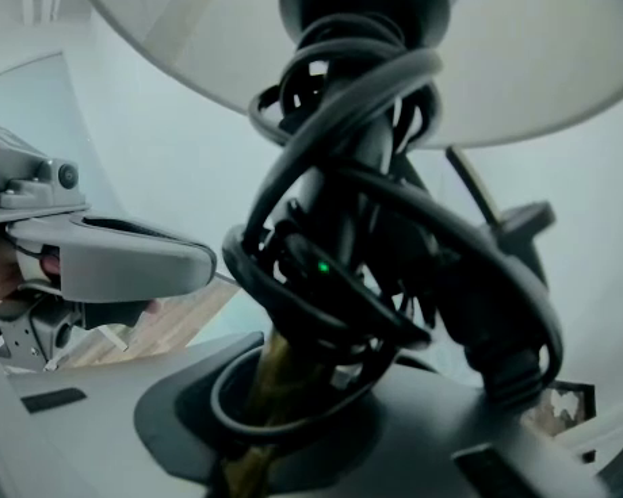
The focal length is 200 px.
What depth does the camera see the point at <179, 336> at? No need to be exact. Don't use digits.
Forty-seven inches

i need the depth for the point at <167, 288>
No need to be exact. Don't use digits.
Three inches

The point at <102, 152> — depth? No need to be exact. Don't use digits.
Forty-one inches

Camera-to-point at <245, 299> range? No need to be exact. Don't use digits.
Nineteen inches

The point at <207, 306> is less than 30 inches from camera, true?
No

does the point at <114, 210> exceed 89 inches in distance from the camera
No

